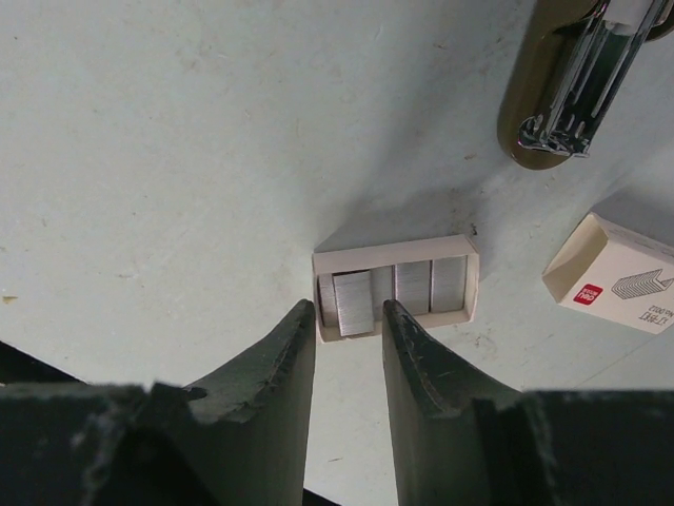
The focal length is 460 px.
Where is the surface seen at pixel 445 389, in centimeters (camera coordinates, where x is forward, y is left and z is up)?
(7.5, -1.8, -2.3)

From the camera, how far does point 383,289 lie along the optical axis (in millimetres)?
152

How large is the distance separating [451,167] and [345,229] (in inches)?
1.56

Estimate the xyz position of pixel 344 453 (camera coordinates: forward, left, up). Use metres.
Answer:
(0.216, -0.004, -0.096)

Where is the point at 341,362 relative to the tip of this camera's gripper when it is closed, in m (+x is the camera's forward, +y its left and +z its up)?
(0.035, 0.001, -0.026)

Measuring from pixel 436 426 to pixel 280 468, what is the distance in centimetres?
3.8

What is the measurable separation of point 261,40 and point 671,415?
0.392ft

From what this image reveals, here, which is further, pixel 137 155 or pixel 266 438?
pixel 137 155

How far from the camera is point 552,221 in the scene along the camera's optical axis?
161 mm

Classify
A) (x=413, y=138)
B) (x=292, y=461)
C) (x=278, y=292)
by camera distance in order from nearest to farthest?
1. (x=292, y=461)
2. (x=413, y=138)
3. (x=278, y=292)

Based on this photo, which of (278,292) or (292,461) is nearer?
(292,461)

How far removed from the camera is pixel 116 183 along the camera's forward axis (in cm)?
13.5

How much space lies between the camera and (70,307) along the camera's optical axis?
155mm

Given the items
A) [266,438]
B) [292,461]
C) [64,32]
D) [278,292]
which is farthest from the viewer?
[278,292]

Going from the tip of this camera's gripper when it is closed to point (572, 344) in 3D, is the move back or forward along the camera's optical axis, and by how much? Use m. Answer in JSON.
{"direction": "forward", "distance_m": 0.047}

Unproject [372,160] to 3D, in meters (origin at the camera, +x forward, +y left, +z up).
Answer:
(0.141, -0.011, 0.029)

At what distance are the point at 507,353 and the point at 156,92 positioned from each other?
16.6 centimetres

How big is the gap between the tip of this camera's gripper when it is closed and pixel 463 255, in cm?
4.3

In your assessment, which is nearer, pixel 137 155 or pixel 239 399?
pixel 239 399

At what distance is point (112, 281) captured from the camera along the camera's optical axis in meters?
0.152

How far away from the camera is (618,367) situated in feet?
0.687

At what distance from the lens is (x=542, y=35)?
0.119 meters

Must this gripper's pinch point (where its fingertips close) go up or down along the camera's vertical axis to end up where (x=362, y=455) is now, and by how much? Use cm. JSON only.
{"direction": "down", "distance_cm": 8.0}

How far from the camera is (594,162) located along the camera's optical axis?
0.495 ft

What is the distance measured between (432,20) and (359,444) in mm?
180

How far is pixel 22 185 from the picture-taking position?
131 mm

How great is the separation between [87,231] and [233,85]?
64 millimetres
